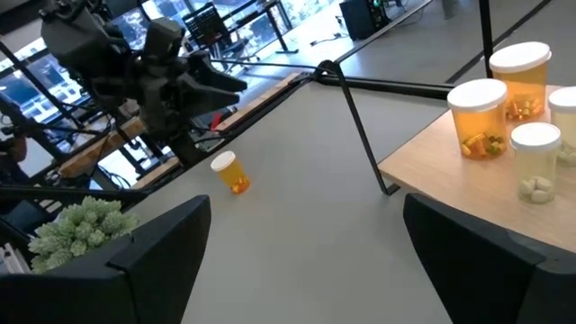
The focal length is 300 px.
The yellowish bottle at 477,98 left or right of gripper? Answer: right
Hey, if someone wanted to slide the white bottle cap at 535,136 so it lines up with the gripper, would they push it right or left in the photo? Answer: left
